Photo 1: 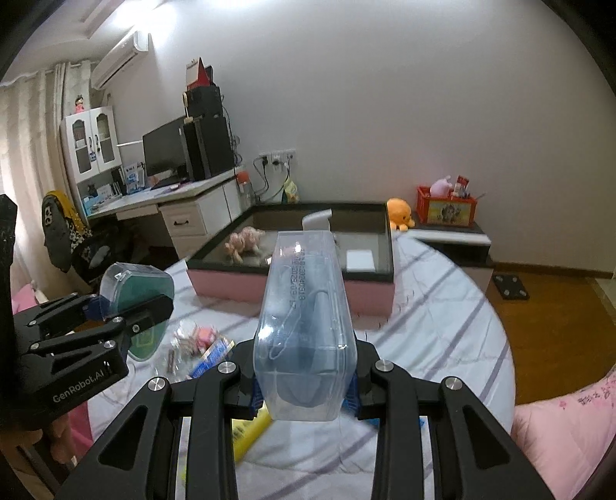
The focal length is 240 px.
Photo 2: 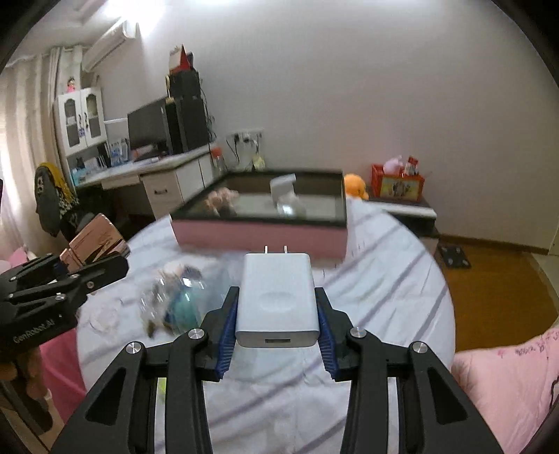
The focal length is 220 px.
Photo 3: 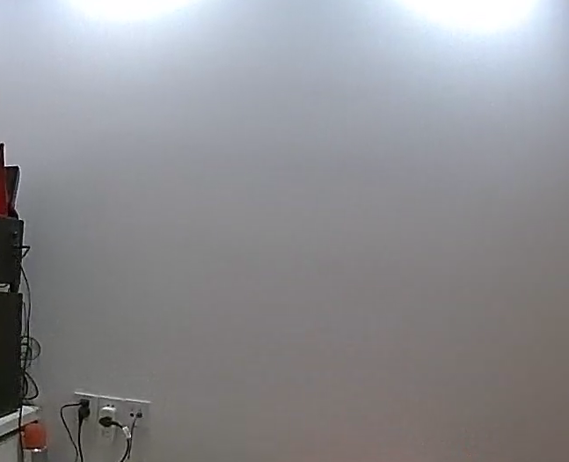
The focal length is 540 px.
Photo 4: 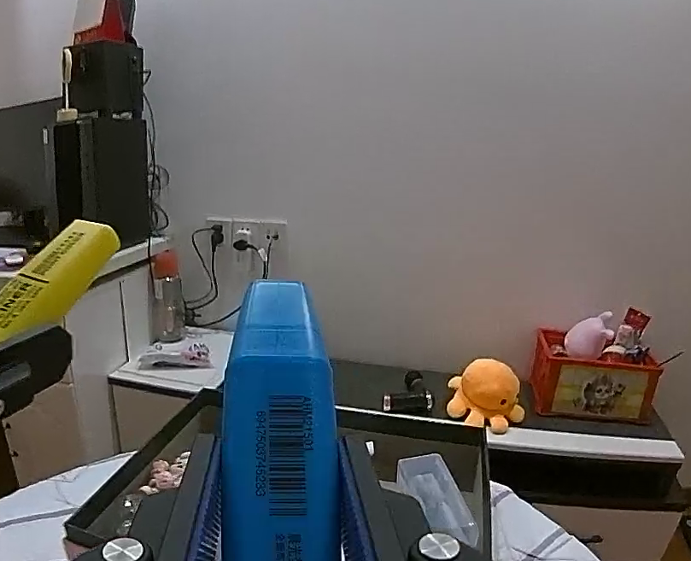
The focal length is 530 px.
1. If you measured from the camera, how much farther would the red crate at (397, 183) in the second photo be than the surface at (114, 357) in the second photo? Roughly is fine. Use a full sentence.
The additional distance from the camera to the red crate at (397, 183) in the second photo, beyond the surface at (114, 357) in the second photo, is 94 centimetres.
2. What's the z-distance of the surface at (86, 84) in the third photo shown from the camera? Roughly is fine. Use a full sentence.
The surface at (86, 84) in the third photo shown sits 164 centimetres from the camera.
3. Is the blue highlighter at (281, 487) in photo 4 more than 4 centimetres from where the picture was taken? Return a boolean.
True
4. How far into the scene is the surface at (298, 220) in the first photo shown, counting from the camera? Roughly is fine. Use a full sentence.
The estimated depth of the surface at (298, 220) in the first photo shown from the camera is 47 centimetres.
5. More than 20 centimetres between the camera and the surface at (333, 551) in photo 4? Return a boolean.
False
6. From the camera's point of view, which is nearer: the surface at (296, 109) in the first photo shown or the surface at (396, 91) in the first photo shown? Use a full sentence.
Of the surface at (296, 109) in the first photo shown and the surface at (396, 91) in the first photo shown, nearest the camera position is the surface at (396, 91) in the first photo shown.
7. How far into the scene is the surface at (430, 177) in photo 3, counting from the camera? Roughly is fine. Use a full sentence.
The surface at (430, 177) in photo 3 sits 155 centimetres from the camera.
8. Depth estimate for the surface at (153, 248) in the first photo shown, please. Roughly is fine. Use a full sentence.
The distance from the camera to the surface at (153, 248) in the first photo shown is 224 centimetres.
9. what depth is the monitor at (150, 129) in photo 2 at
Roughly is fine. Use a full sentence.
The camera is separated from the monitor at (150, 129) in photo 2 by 133 centimetres.
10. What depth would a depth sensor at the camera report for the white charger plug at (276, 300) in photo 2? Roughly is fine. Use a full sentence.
The white charger plug at (276, 300) in photo 2 appears at a camera distance of 10 centimetres.
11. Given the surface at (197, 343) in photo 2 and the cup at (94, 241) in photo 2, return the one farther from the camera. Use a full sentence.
Comparing the surface at (197, 343) in photo 2 with the cup at (94, 241) in photo 2, the object at greater depth is the cup at (94, 241) in photo 2.
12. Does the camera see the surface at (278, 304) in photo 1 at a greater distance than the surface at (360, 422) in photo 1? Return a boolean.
False
